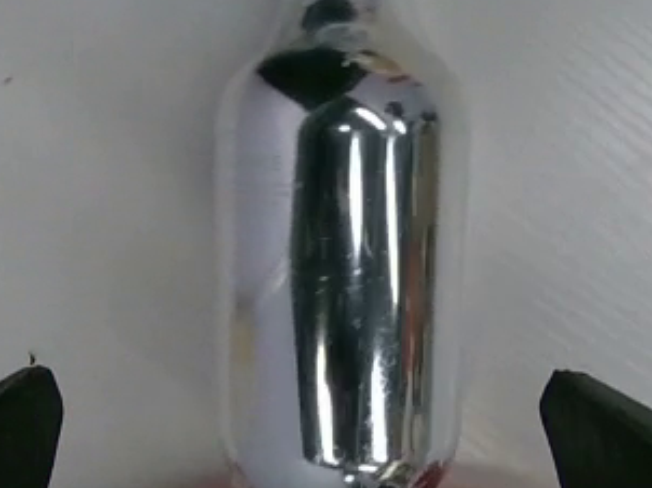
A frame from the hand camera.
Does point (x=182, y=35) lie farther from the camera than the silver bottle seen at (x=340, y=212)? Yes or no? yes
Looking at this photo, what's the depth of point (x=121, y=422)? That's 30.9 centimetres.
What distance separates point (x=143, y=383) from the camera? About 30.5 centimetres.
